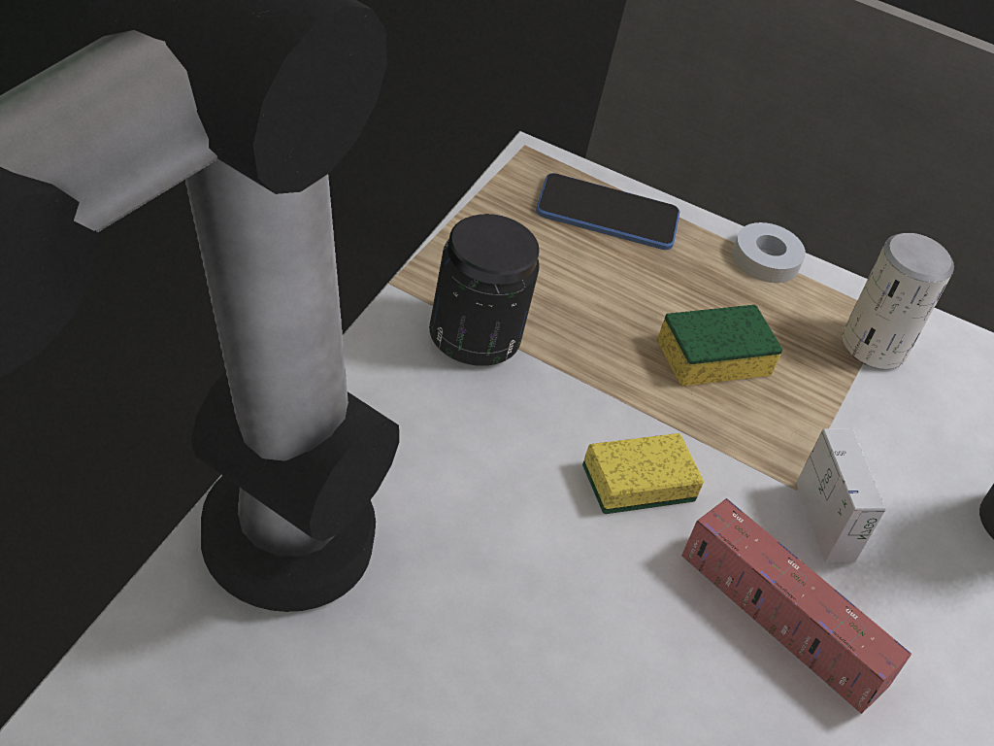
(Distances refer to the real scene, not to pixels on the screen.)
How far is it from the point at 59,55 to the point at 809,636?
1912 mm

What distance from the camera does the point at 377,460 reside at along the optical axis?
998mm

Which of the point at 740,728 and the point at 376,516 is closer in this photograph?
the point at 740,728

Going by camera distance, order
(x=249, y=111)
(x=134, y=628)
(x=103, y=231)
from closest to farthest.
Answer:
(x=249, y=111), (x=134, y=628), (x=103, y=231)

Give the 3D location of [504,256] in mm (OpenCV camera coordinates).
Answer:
(6, -99, 1187)

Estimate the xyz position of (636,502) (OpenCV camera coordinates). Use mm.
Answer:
(116, 108, 1159)

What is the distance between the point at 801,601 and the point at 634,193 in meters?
0.548

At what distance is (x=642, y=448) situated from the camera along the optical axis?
1.180 meters

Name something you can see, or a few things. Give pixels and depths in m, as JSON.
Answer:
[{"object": "box", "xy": [840, 495], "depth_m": 1.135}, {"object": "can", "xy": [897, 300], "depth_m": 1.277}]

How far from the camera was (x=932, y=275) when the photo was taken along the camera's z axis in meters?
1.256

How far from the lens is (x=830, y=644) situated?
1.056 metres

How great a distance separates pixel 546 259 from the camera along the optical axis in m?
1.372

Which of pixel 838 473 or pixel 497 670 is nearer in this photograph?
pixel 497 670

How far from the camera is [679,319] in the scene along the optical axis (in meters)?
1.289

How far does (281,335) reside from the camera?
830mm

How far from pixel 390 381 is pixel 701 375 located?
0.932ft

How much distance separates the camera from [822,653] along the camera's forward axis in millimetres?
1066

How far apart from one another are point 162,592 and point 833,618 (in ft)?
1.660
